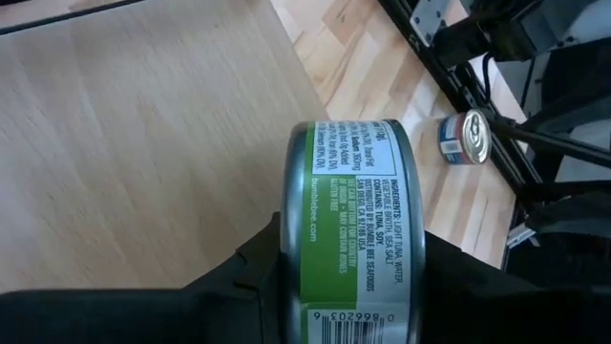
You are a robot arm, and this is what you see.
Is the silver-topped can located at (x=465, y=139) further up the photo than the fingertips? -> Yes.
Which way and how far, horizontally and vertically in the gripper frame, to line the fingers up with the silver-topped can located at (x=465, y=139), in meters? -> It's 0.223 m to the right and 0.052 m down in the gripper's frame.
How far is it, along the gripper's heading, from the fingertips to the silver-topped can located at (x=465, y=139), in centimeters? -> Roughly 35.4 cm ahead of the tips.
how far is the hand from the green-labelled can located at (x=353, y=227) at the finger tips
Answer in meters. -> 0.037 m away.
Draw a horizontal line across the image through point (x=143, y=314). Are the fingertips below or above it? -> The fingertips appear above point (x=143, y=314) in the image.
